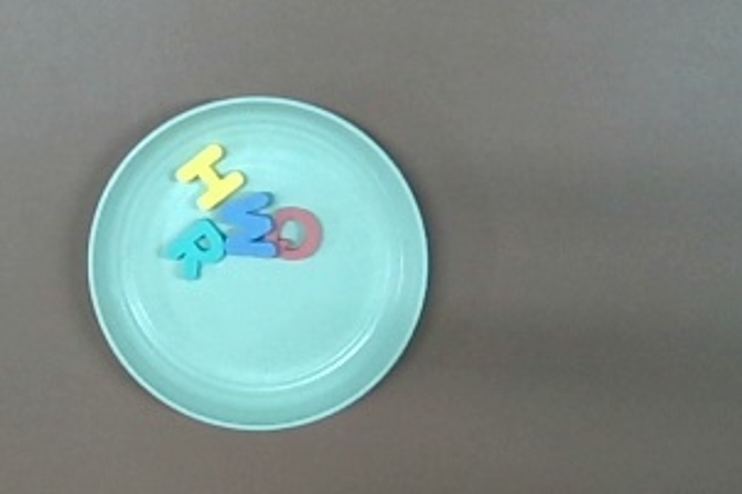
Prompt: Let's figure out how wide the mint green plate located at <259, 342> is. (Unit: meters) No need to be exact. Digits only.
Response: 0.20

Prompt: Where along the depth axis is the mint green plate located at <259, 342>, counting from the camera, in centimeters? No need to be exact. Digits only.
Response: 59

